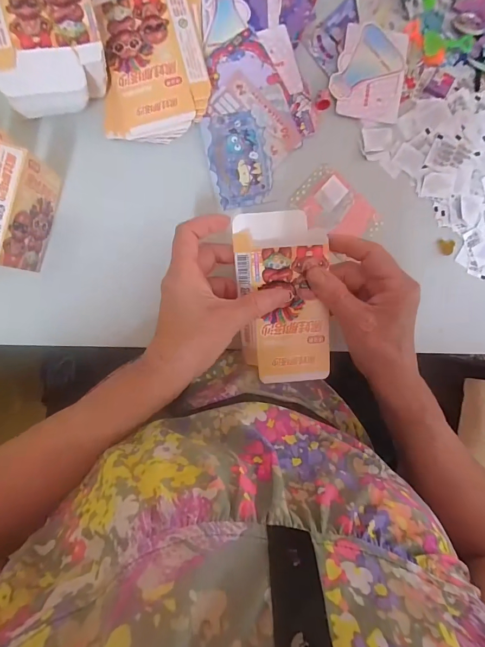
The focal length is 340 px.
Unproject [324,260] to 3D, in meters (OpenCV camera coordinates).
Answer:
(0.069, -0.053, 0.284)

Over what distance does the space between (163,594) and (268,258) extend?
22.7cm

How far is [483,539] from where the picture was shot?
0.865 ft

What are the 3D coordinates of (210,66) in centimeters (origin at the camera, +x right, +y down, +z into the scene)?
(-3.0, -24.3, 32.0)

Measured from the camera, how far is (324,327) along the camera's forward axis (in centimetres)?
29.7

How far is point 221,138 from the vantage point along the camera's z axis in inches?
12.79

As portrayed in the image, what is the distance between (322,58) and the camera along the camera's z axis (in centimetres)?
33.3

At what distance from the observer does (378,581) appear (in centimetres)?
17.3

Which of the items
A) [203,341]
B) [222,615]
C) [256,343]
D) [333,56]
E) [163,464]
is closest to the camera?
[222,615]

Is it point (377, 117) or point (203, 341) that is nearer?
point (203, 341)

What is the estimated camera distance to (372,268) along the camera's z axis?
0.896 ft

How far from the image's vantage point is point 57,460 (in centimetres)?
23.6

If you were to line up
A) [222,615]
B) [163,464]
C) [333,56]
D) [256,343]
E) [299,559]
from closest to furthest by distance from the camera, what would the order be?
[222,615]
[299,559]
[163,464]
[256,343]
[333,56]

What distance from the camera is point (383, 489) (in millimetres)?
233

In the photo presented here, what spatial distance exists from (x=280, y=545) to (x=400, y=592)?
2.44 inches

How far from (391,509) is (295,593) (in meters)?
0.09

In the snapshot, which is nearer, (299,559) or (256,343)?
(299,559)

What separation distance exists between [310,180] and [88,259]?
0.767 feet

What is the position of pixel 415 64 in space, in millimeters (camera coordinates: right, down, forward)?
(173, -259, 338)

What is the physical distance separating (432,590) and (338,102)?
1.276 ft

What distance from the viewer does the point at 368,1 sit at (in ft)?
1.09

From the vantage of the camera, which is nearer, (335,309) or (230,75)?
(335,309)

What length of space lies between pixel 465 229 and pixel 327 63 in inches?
8.58
